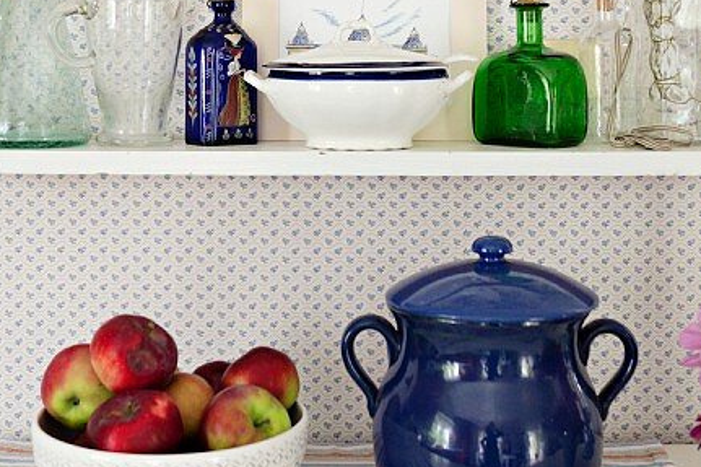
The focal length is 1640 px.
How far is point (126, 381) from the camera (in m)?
1.43
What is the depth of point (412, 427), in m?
1.42
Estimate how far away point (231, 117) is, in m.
1.60
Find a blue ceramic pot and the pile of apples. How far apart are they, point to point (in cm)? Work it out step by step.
Blue ceramic pot: at (490, 397), depth ≈ 139.6 cm
Pile of apples: at (165, 396), depth ≈ 141.3 cm
Difference across the image ≈ 27.9 cm
Depth difference = 141.3 − 139.6 = 1.7 cm
Straight-line distance = √(difference across the image² + depth difference²) = √(27.9² + 1.7²) = 28.0 cm
